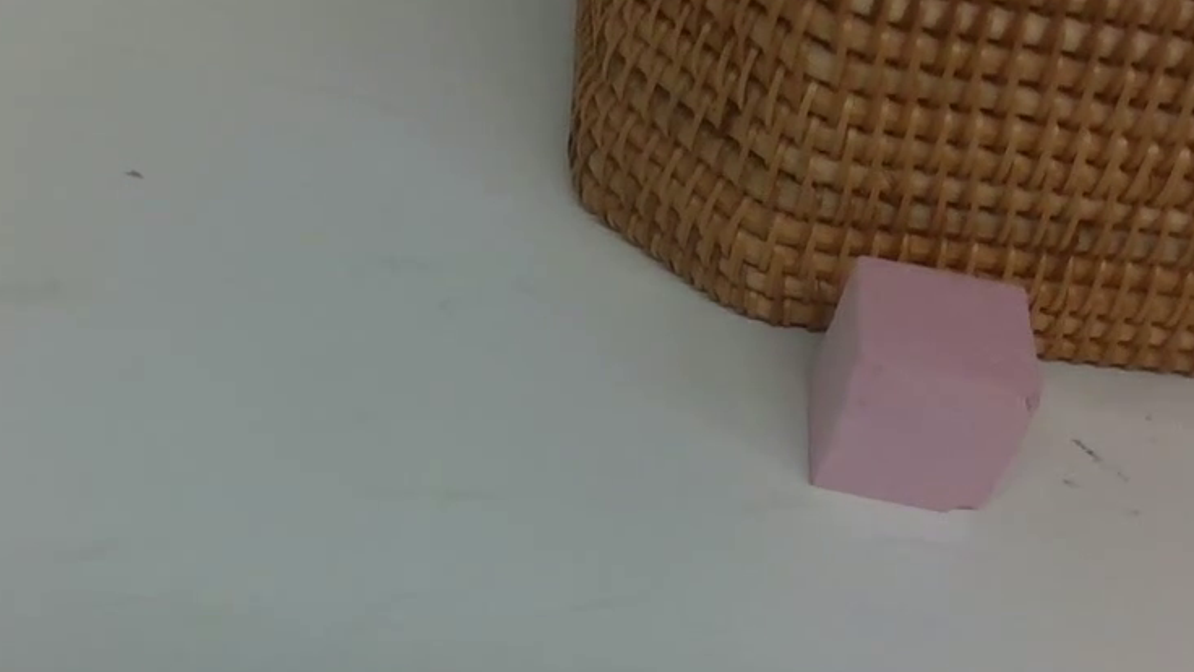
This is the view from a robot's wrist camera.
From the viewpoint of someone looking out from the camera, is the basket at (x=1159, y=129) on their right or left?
right
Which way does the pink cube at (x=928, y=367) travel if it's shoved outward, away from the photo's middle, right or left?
right
